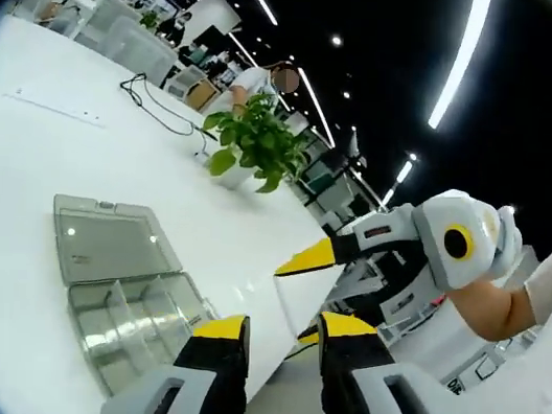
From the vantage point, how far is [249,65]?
4630mm

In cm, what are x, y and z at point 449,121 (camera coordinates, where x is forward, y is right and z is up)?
(231.0, 251.5, 129.7)

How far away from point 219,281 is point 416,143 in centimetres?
426.8

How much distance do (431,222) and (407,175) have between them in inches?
200.11

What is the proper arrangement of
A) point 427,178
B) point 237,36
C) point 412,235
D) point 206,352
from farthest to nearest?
point 237,36
point 427,178
point 412,235
point 206,352

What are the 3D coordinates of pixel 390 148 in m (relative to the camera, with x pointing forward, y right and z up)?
(4.244, 2.487, 1.298)

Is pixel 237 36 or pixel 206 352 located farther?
pixel 237 36

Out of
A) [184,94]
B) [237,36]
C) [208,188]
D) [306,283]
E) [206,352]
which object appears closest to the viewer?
[206,352]

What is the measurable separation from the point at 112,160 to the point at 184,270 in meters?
0.249

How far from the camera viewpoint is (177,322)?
23.0 cm

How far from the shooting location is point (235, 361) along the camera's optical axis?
0.064 m

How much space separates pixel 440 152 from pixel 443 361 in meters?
3.231

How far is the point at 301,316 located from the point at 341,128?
555.9 centimetres

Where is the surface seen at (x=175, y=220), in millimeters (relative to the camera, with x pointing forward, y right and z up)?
(382, -189, -23)

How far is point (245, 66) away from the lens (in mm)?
4653

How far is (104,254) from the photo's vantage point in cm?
18.3

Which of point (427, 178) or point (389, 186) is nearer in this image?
point (427, 178)

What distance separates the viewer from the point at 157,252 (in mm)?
258

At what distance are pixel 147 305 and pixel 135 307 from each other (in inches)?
0.74

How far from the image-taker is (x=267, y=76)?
1.527 meters

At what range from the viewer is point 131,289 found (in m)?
0.191

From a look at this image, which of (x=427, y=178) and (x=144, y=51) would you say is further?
(x=427, y=178)

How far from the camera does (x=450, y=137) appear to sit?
2.498 meters
